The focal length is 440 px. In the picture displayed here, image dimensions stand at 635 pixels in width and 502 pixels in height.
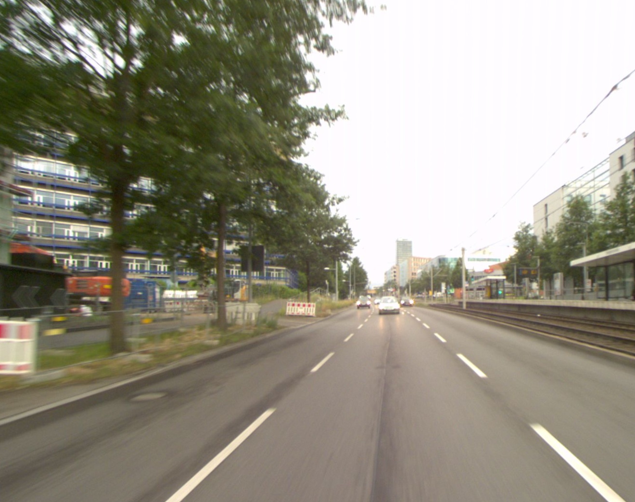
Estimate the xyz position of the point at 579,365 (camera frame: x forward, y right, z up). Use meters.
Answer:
(8.22, 5.52, -2.37)

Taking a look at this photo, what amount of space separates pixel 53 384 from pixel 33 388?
0.41 metres

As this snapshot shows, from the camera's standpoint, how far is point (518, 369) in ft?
27.3

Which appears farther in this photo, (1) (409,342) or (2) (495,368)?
(1) (409,342)

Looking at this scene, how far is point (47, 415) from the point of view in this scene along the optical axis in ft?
23.1

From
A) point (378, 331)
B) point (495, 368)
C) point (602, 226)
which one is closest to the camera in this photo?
point (495, 368)

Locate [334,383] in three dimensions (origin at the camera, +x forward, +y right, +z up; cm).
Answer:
(815, 38, -251)

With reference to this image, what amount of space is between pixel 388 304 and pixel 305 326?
12.4 meters

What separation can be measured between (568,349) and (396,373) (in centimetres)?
512

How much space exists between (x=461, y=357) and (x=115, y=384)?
295 inches

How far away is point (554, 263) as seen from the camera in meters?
66.9

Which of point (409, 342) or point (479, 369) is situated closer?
point (479, 369)

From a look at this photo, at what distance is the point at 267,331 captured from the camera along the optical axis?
19138 mm

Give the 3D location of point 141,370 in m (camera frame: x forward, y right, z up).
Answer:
(10.07, -3.68, -2.63)

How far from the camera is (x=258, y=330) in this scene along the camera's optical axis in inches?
742

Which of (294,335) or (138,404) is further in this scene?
(294,335)

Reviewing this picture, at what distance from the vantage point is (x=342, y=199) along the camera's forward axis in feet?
62.2

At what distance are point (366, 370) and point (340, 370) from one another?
57 cm

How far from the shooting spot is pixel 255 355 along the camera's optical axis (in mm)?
13058

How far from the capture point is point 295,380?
8727 mm

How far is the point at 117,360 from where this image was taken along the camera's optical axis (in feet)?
34.6

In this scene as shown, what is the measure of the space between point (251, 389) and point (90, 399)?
259 centimetres

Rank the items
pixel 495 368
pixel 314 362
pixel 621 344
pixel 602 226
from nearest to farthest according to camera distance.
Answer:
pixel 495 368 < pixel 314 362 < pixel 621 344 < pixel 602 226
